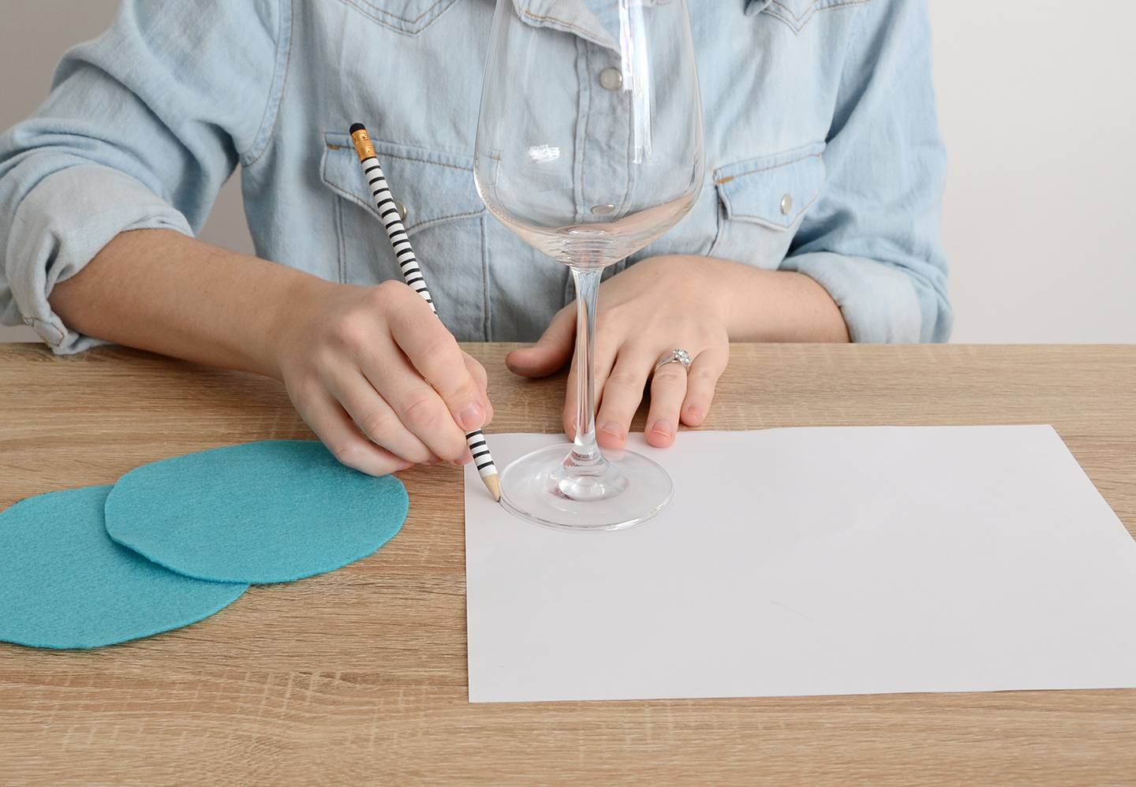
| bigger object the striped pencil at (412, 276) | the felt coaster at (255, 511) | the striped pencil |
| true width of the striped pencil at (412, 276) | 0.8 cm |
